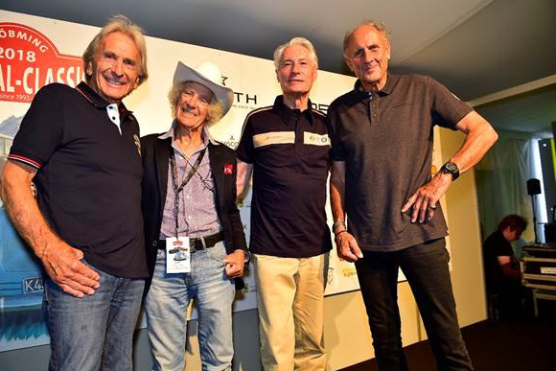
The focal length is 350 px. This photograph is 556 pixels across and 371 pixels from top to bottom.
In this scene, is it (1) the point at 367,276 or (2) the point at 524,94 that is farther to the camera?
(2) the point at 524,94

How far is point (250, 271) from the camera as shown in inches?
85.8

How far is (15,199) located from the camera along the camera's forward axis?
99cm

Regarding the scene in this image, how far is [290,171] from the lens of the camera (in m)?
1.68

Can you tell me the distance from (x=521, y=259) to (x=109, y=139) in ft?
14.0

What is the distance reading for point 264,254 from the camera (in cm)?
164

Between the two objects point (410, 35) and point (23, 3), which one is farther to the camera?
point (410, 35)

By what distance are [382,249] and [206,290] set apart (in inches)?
29.2

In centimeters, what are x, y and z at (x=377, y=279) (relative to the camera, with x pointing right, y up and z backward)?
(42, -40, -149)

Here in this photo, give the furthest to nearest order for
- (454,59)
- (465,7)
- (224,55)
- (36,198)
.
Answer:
(454,59) → (465,7) → (224,55) → (36,198)

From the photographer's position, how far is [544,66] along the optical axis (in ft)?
10.9

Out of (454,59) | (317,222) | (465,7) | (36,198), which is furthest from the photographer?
(454,59)

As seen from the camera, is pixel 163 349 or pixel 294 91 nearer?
pixel 163 349

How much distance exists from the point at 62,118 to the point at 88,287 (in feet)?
1.73

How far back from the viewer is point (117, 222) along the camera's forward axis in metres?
1.18

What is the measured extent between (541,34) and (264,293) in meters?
3.11

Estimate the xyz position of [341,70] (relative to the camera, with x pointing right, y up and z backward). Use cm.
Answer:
(54, 98, -300)

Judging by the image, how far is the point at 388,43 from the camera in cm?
164

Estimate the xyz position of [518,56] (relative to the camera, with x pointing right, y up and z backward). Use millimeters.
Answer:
(2146, 1156, -3165)

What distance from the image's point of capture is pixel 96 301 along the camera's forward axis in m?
1.11

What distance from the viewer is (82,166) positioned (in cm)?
113

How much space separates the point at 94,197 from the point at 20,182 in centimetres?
20

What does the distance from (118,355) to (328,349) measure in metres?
1.69
